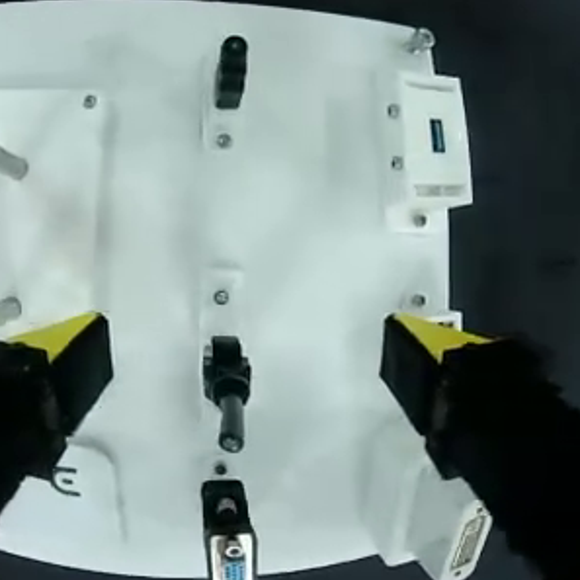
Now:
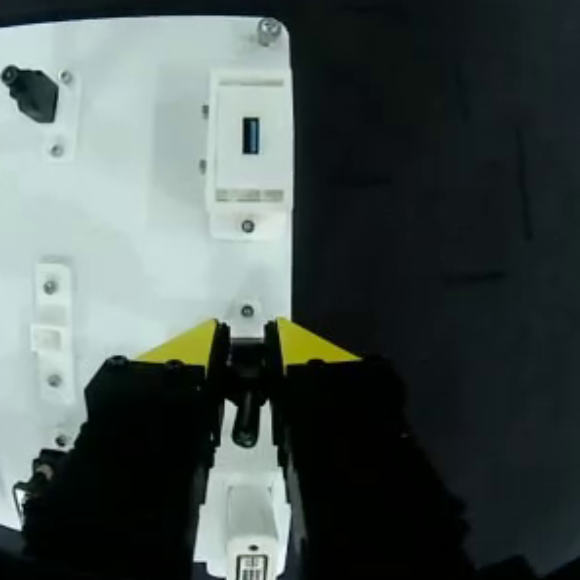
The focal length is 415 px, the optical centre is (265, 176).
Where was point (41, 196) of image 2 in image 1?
[201, 192]
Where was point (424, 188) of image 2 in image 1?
[525, 188]
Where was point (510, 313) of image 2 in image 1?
[579, 293]
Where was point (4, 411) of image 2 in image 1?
[138, 447]
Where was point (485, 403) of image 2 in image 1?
[562, 371]
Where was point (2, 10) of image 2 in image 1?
out of view
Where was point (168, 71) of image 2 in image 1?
[333, 68]
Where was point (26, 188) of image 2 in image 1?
[179, 183]
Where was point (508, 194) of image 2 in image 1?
[576, 194]
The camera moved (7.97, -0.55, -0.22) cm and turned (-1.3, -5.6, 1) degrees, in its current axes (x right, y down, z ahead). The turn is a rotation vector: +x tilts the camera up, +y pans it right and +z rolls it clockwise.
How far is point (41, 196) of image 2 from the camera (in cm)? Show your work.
Match in image 1: (201, 192)
Lens distortion: too large to triangulate
Estimated depth: about 14.6 cm
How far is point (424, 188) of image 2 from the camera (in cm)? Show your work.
Match in image 1: (525, 188)
Lens distortion: too large to triangulate
Estimated depth: about 16.7 cm
